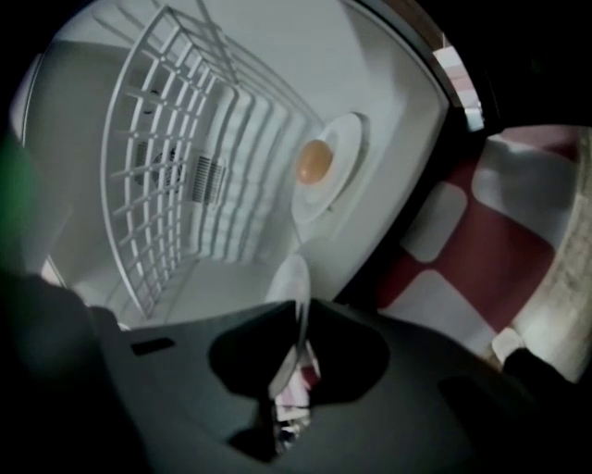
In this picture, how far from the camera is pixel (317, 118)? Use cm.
I'd say 18.7 cm.

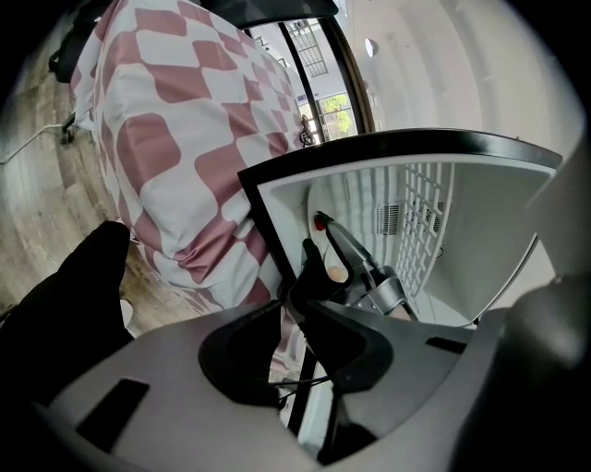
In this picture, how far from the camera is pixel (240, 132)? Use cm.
I'd say 18.4 cm.

